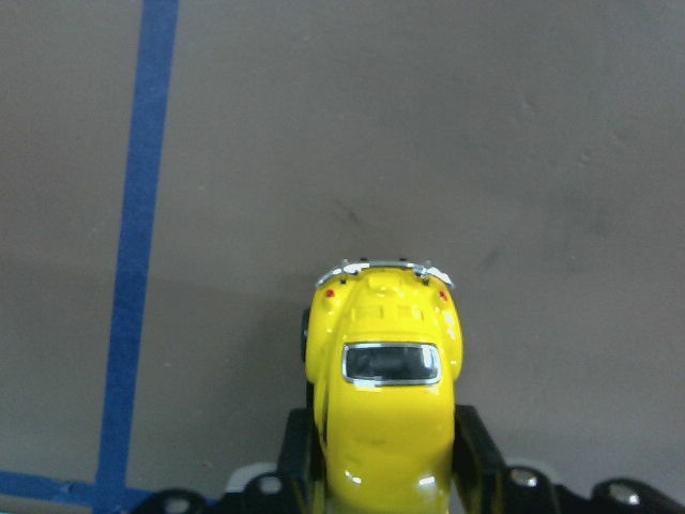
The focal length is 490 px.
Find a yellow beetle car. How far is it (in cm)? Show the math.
Pixel: (381, 331)
Opposite edges: (313, 387), (453, 387)
Size in pixels = 453 − 313 = 140 px
Actual size ≈ 3.9 cm
Depth = focal length × actual size ÷ size in pixels = 490 × 3.9 ÷ 140 = 13.7 cm
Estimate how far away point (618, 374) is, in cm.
17.6
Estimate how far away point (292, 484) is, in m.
0.114
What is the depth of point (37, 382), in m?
0.168
